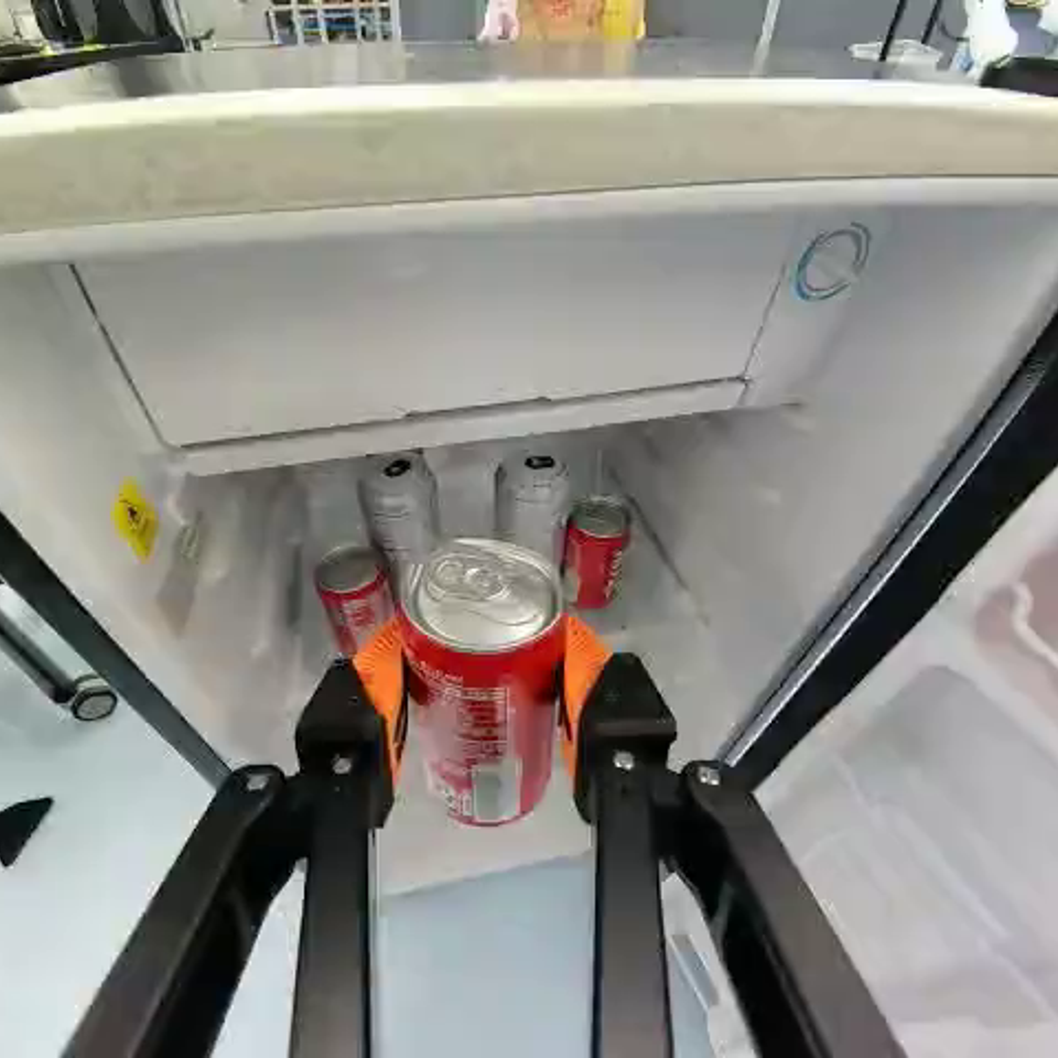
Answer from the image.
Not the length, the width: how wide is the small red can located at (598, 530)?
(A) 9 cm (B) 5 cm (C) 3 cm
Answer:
(B) 5 cm
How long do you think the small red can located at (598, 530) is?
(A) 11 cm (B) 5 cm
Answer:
(A) 11 cm
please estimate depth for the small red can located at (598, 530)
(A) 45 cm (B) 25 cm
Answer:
(A) 45 cm
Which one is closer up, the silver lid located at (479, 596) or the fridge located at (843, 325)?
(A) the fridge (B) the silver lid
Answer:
(B) the silver lid
